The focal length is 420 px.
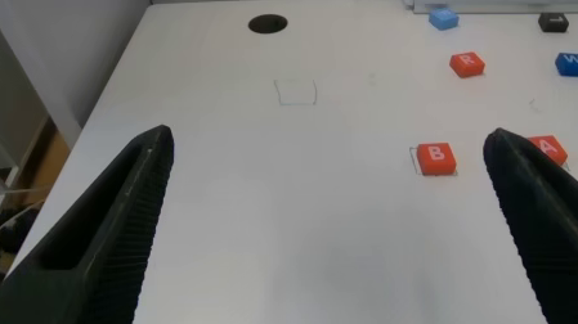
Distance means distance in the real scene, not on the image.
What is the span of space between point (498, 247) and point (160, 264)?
28.0 cm

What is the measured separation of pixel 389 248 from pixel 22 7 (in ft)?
1.38

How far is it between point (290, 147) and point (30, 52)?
288 millimetres

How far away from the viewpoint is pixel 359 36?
578 mm

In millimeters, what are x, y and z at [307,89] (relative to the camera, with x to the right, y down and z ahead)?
(22, -88, 501)

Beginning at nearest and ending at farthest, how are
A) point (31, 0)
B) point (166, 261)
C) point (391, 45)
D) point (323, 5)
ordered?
1. point (166, 261)
2. point (31, 0)
3. point (391, 45)
4. point (323, 5)

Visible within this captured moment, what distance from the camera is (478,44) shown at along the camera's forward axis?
0.55 metres

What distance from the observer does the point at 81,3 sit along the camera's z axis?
51.5cm

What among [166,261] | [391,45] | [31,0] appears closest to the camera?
[166,261]

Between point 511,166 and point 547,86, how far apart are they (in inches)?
18.16

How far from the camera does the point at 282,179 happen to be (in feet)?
1.33

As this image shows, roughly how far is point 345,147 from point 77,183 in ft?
0.89

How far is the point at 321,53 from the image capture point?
55.4cm

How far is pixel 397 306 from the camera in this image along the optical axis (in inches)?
12.25

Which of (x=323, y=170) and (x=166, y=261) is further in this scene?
(x=323, y=170)

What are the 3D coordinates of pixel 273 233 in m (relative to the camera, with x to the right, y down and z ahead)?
(-0.013, 0.062, 0.362)

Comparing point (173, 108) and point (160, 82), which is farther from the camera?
point (160, 82)

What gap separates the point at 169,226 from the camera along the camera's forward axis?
0.37 meters

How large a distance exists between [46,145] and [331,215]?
4.901 feet

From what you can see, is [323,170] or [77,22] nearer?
[323,170]

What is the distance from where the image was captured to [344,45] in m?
0.56

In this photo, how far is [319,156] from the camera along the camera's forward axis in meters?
0.42

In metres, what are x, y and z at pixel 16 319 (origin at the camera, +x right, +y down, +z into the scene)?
(-0.044, 0.025, 0.067)
